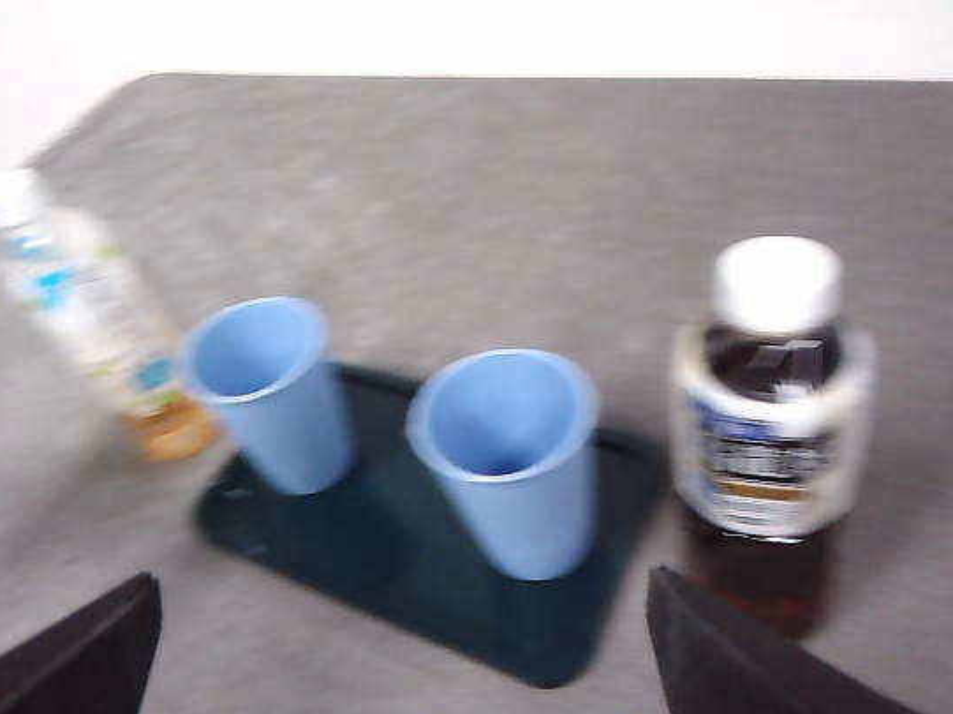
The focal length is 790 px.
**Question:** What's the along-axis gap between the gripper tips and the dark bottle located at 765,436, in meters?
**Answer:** 0.143 meters.

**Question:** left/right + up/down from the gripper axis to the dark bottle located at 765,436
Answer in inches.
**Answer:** 4.8 inches to the right; 1.4 inches down.

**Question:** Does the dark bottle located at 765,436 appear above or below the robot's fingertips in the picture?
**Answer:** Above.

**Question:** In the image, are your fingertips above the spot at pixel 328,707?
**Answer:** Yes.

